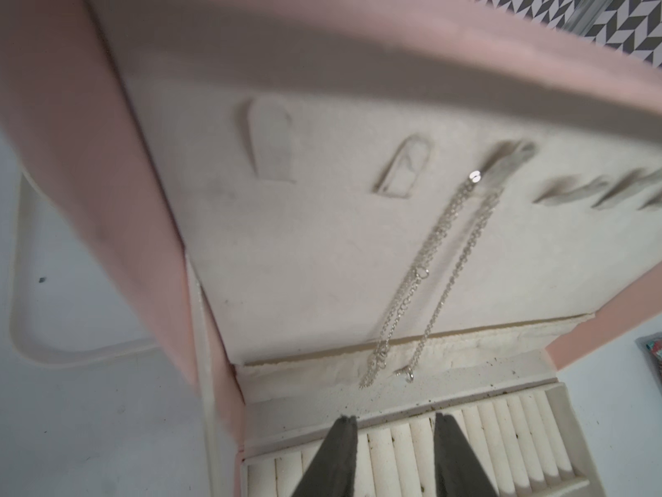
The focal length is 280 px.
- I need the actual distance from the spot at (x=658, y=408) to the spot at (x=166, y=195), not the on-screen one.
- About 0.534 m.
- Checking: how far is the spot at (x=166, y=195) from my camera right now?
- 0.078 m, roughly.
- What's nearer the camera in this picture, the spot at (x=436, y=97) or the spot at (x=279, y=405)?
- The spot at (x=436, y=97) is closer to the camera.
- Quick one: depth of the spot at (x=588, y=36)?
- Approximately 0.505 m.
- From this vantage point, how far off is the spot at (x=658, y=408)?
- It's 0.285 m away.
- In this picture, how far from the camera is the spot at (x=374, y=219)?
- Estimated at 0.089 m.
